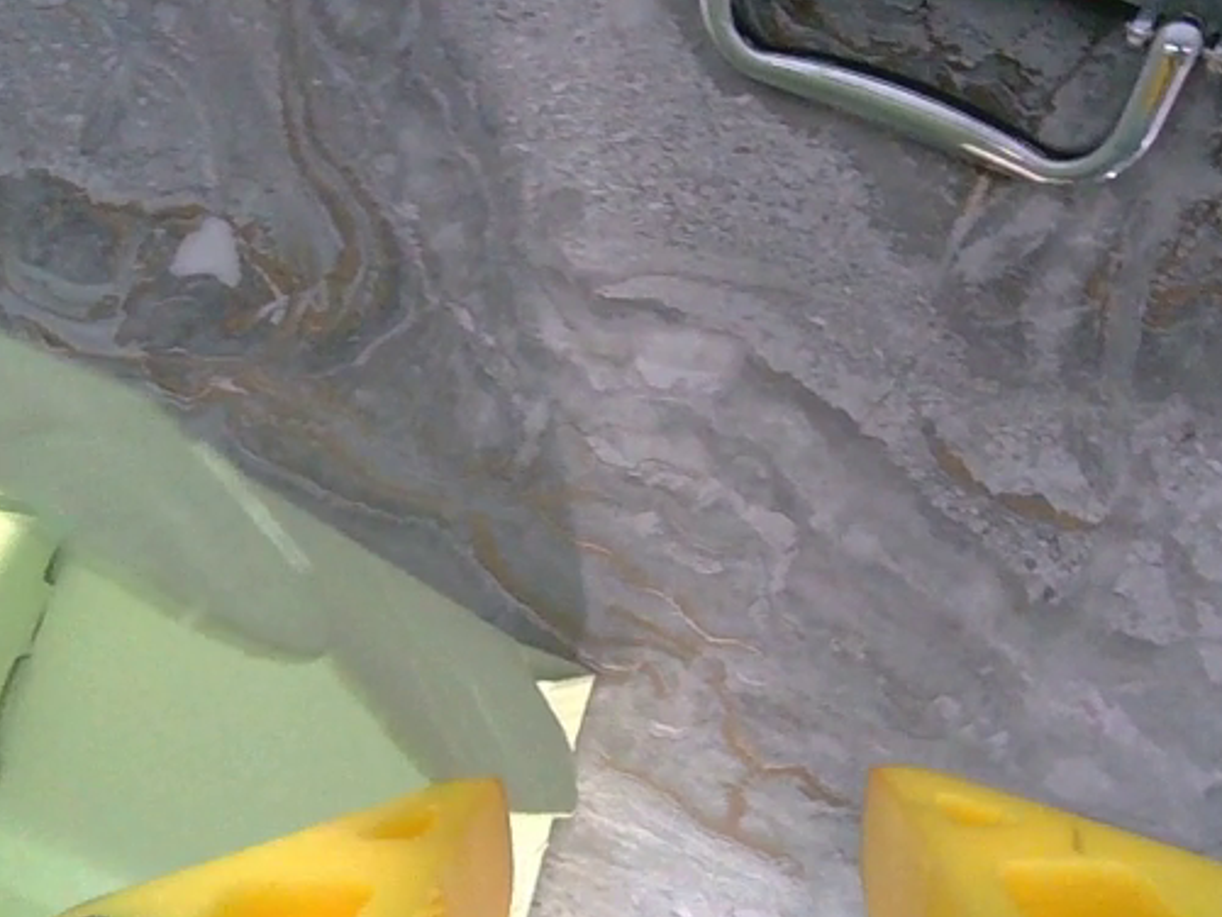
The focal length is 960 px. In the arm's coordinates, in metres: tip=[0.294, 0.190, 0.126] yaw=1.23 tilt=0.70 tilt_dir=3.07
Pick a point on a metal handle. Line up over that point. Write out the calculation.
Metal handle: at (1174, 52)
Going straight down, the gripper lands at: (802, 743)
Error right in the picture ≈ 0.080 m
Error up in the picture ≈ 0.126 m
Picture right, in the arm's axes = (cos(yaw), sin(yaw)) = (cos(1.23), sin(1.23)) = (0.334, 0.942)
Picture up, in the arm's axes = (-sin(yaw), cos(yaw)) = (-0.942, 0.334)
Move = error right * picture right + error up * picture up = 0.080 * (0.334, 0.942) + 0.126 * (-0.942, 0.334) = (-0.092, 0.117) m
New position = tip + move = (0.294, 0.190) + (-0.092, 0.117) = (0.202, 0.307) m
Distance to move = sqrt((-0.092)^2 + 0.117^2) = 0.149 m
Lined up already (within 0.02 m)? 0.149 >= 0.02, so no
